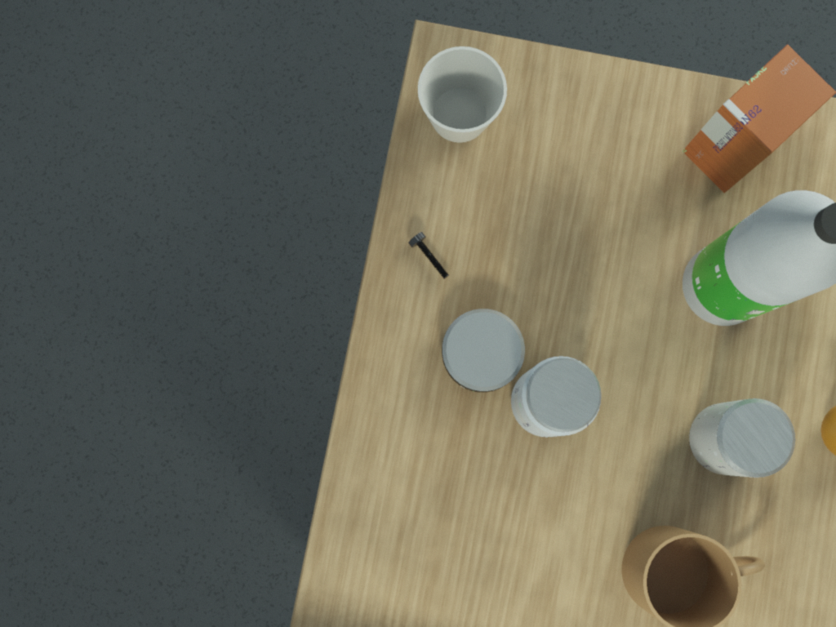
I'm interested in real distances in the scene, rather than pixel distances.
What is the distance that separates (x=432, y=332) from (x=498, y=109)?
0.241 m

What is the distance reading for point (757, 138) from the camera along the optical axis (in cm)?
96.3

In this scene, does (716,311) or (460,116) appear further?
(460,116)

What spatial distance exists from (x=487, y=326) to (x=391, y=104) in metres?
1.075

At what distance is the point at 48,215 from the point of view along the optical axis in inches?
79.29

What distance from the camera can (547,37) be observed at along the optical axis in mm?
2057

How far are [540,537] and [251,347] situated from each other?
3.372ft

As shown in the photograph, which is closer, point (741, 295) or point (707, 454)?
point (741, 295)

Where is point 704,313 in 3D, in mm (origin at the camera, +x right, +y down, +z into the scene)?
(298, 0, 1075)

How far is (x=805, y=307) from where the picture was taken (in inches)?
43.20

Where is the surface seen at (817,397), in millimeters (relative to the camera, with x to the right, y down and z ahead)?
(420, 88, 1085)

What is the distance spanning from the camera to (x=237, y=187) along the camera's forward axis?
2020 mm

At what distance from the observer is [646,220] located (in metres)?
1.110

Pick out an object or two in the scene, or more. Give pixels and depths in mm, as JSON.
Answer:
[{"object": "can", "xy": [743, 438], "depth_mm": 970}]

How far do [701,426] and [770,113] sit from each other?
1.023 ft

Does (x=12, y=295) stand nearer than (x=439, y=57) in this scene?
No

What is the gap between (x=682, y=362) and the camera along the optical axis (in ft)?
3.577

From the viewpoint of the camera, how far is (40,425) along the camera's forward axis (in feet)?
6.433
